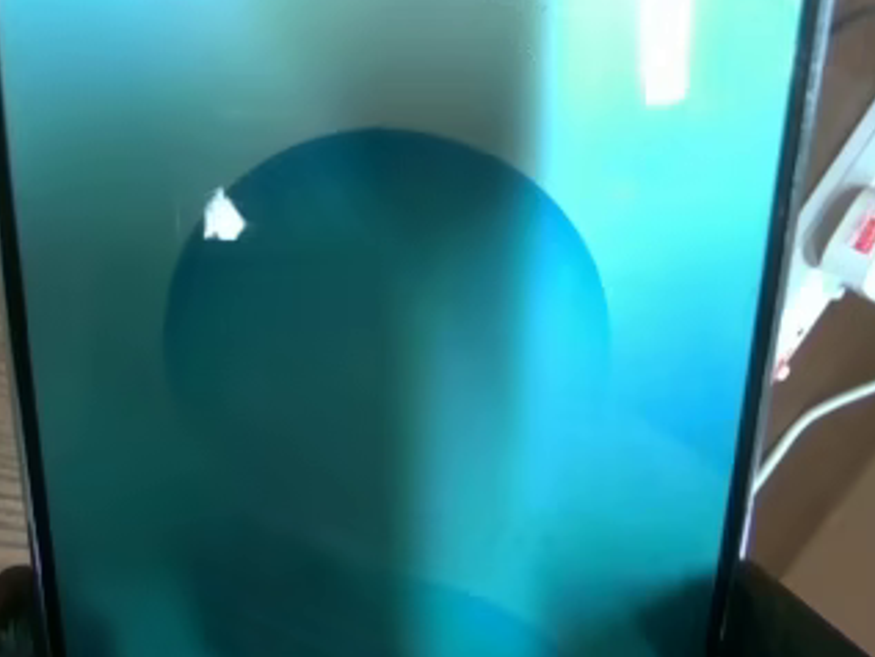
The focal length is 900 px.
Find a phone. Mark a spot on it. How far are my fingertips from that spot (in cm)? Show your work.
Where the fingertips would meet: at (373, 616), depth ≈ 9.5 cm
Phone: at (401, 40), depth ≈ 7.3 cm
Forward = object depth − fingertip depth = 7.3 − 9.5 = -2.2 cm
Right of the fingertips ≈ 0.2 cm
Down from the fingertips ≈ -5.5 cm
Straight-line distance = √(forward² + right² + down²) = √((-2.2)² + 0.2² + (-5.5)²) = 5.9 cm
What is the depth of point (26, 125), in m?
0.074
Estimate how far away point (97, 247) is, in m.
0.077
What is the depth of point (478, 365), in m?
0.081
